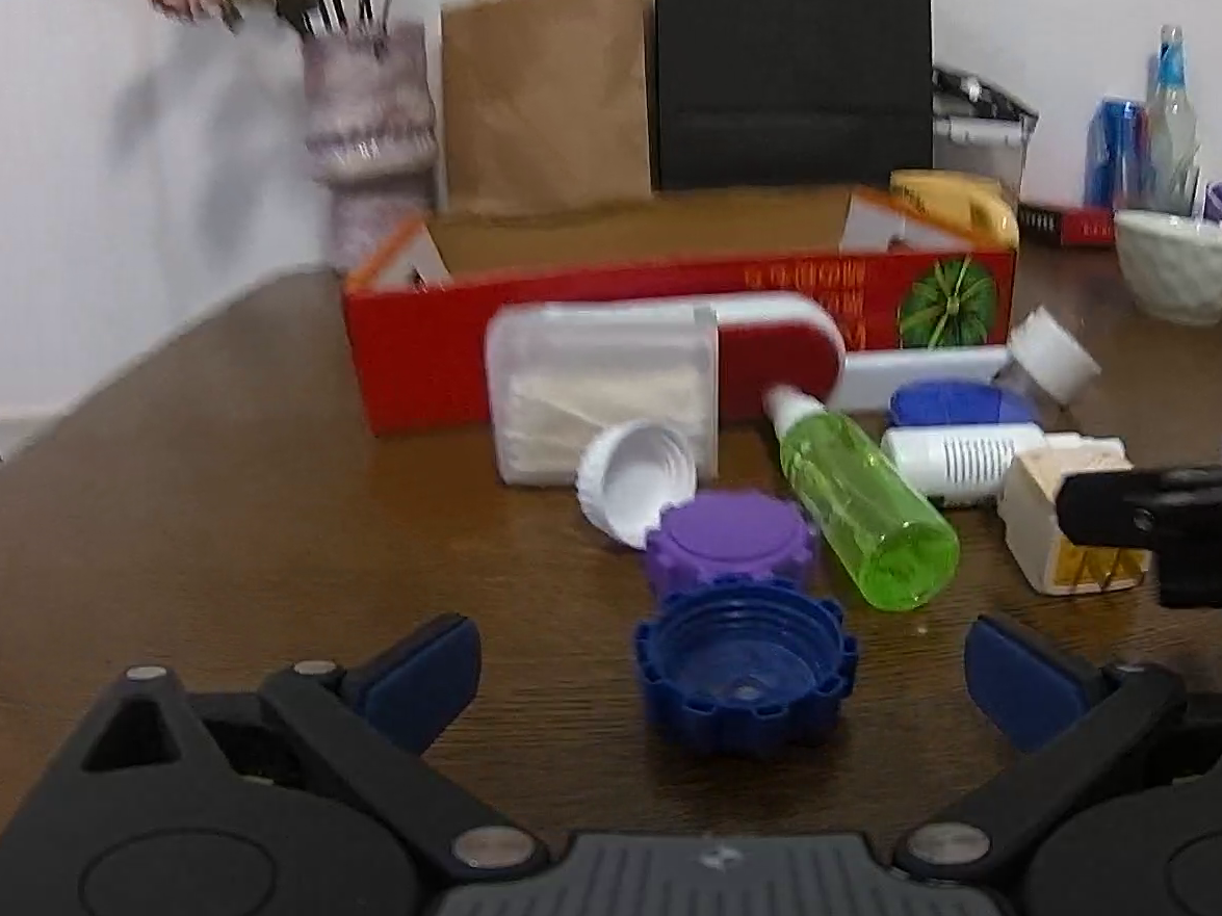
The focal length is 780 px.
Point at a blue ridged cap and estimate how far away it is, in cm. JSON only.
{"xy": [742, 668], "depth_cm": 19.0}
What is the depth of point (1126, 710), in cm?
8.1
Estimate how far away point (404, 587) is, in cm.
23.6
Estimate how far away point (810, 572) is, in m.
0.229
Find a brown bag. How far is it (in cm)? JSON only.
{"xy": [546, 71], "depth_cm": 66.6}
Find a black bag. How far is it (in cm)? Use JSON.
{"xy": [788, 29], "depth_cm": 62.8}
